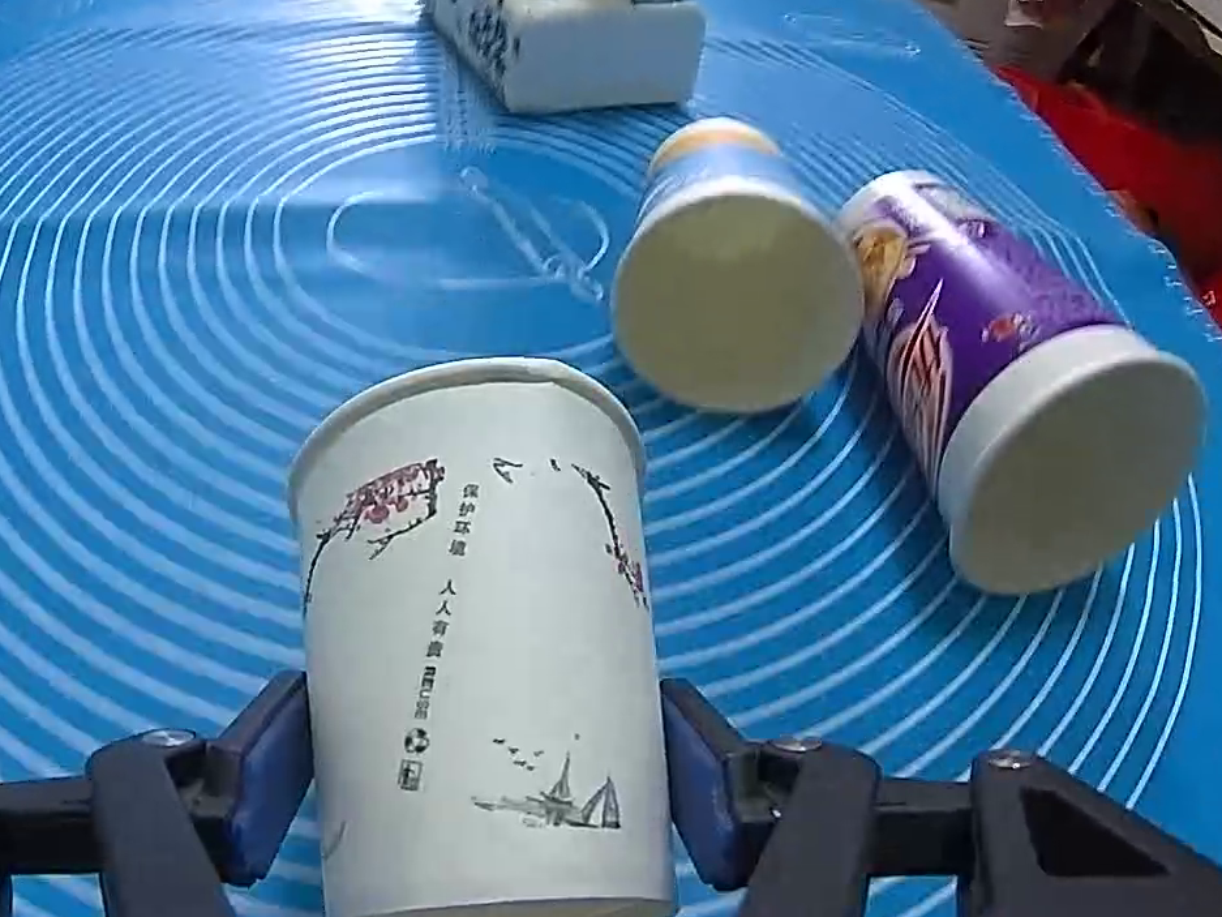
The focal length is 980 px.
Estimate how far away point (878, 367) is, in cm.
27.2
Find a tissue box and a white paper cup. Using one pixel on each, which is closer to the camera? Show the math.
Tissue box: at (554, 17), depth ≈ 36.5 cm
White paper cup: at (476, 643), depth ≈ 12.7 cm
Depths: 12.7 < 36.5
Closer to the camera: white paper cup
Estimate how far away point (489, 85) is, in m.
0.415
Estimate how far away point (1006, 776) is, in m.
0.087
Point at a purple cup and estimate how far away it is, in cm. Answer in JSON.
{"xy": [1011, 382], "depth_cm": 20.7}
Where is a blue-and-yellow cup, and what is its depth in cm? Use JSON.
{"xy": [730, 278], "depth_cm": 25.4}
